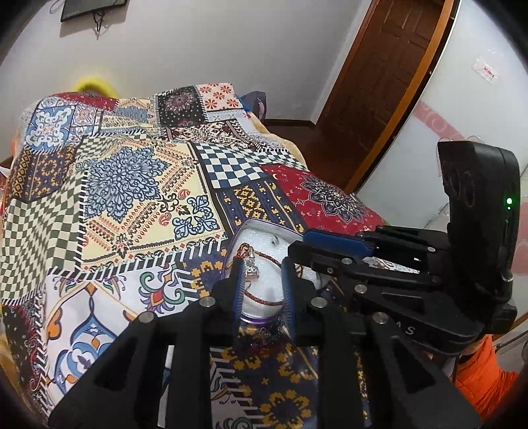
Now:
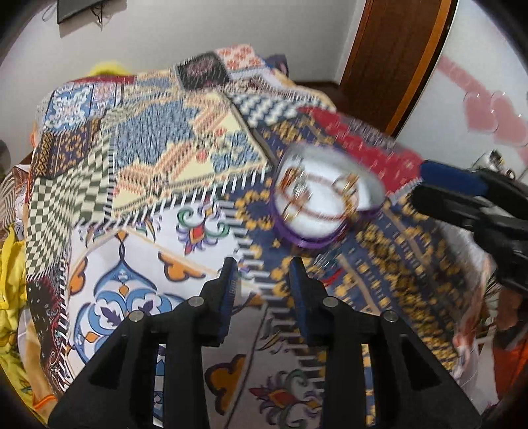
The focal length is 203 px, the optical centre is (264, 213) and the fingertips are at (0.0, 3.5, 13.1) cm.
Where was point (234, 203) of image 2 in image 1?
[190, 272]
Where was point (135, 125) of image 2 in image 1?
[106, 171]
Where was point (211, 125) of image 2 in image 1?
[176, 184]
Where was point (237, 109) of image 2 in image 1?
[203, 167]
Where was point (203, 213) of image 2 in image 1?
[162, 278]
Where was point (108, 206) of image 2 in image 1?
[78, 255]
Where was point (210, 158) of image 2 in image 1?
[171, 222]
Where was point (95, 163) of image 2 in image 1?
[67, 203]
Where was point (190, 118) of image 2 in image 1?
[157, 173]
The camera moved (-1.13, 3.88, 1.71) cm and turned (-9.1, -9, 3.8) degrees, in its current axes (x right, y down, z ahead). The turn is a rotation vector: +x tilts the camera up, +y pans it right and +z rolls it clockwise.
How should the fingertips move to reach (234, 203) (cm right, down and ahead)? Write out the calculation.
Match in image 1: (190, 272)
Lens distortion: too large to triangulate
Depth ≈ 17.9 cm
Right of the camera = (x - centre x) × depth / focal length = (234 - 264) × 17.9 / 203 = -2.6 cm
Down from the camera = (y - centre y) × depth / focal length = (203 - 213) × 17.9 / 203 = -0.9 cm
Offset = (right, down, depth) - fingertips = (-2.6, -0.9, 17.9) - (0.0, 3.5, 13.1) = (-2.6, -4.4, 4.8) cm
Between the fingers? no
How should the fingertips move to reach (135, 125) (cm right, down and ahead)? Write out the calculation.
Match in image 1: (106, 171)
Lens distortion: too large to triangulate
Depth ≈ 21.3 cm
Right of the camera ≈ -17.3 cm
Down from the camera ≈ -11.7 cm
Offset = (right, down, depth) - fingertips = (-17.3, -11.7, 21.3) - (0.0, 3.5, 13.1) = (-17.3, -15.2, 8.2) cm
Between the fingers? no
